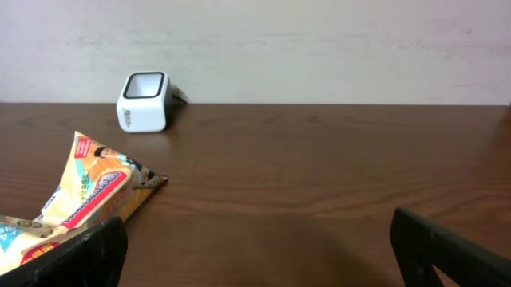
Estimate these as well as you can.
Question: Which of the white barcode scanner or the snack packet at column 107, row 184 could the wrist camera touch with a shorter straight move?
Answer: the snack packet

Question: Would the white barcode scanner need a longer hook than the snack packet at column 107, row 184 to pull it in to the camera?
Answer: yes

Question: Is the pixel column number of the snack packet at column 107, row 184 lower than that of the image's centre column?
Answer: yes

Question: If each object's y is its pixel distance from the top edge of the image, which is nearer zero, the snack packet at column 107, row 184 or the white barcode scanner?
Answer: the white barcode scanner

